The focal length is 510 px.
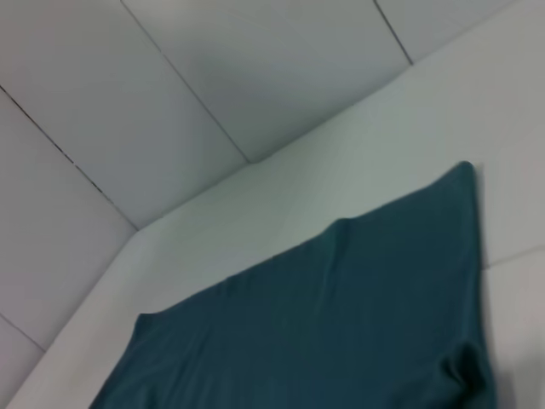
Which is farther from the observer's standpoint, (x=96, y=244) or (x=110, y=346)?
(x=96, y=244)

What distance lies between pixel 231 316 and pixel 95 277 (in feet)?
2.29

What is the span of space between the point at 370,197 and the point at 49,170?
0.89 meters

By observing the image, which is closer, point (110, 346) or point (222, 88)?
point (110, 346)

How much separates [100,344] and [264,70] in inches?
23.12

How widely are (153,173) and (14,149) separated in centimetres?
30.9

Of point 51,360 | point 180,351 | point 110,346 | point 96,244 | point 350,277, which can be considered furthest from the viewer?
point 96,244

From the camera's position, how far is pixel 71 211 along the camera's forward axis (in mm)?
1235

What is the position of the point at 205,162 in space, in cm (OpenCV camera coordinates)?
(-16.4, -10.3, 118.4)

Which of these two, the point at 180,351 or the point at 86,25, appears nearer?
the point at 180,351

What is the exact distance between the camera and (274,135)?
3.594 feet

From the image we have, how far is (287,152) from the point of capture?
1.04 metres

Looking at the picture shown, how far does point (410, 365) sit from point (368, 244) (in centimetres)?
19.1

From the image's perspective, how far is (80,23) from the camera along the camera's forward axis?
1.07 m

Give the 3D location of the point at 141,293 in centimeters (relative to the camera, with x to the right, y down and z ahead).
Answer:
(-24.7, 15.8, 94.6)

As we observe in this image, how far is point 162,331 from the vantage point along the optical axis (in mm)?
737

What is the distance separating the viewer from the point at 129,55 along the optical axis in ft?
3.55

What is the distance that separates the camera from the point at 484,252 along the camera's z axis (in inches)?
16.61

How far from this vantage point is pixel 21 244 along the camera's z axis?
1101 millimetres

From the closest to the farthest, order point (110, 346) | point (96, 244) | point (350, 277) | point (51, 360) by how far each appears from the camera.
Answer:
point (350, 277)
point (110, 346)
point (51, 360)
point (96, 244)

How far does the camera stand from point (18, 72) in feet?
3.84

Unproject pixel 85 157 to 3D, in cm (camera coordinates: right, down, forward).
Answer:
(-46.6, -12.2, 126.5)

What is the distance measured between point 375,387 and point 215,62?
806 mm
